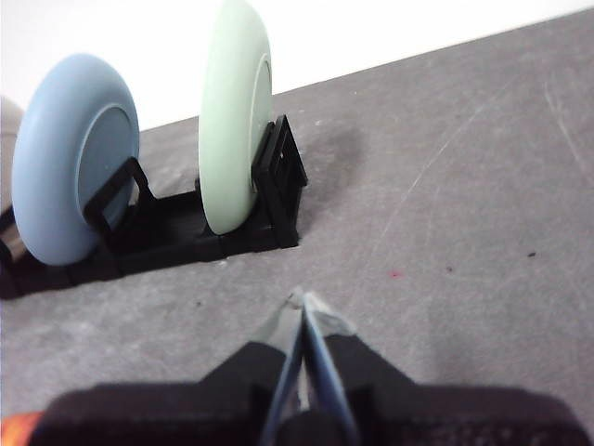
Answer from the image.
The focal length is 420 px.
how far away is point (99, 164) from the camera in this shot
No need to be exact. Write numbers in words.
fifteen inches
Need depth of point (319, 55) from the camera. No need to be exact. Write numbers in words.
twenty-nine inches
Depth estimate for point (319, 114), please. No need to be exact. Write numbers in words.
twenty-four inches
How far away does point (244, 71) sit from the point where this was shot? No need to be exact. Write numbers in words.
twelve inches
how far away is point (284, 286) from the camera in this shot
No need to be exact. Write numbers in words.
thirteen inches
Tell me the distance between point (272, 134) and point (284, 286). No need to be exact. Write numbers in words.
six inches
